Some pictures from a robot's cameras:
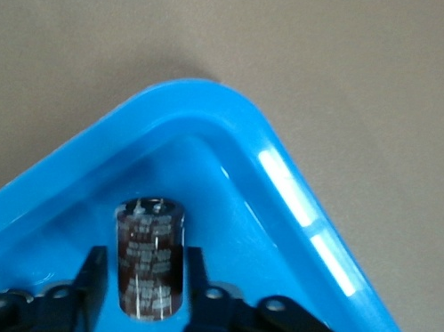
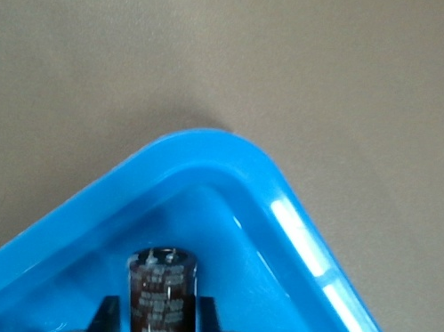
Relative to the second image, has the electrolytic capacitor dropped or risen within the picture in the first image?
risen
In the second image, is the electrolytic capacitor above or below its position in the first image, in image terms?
below
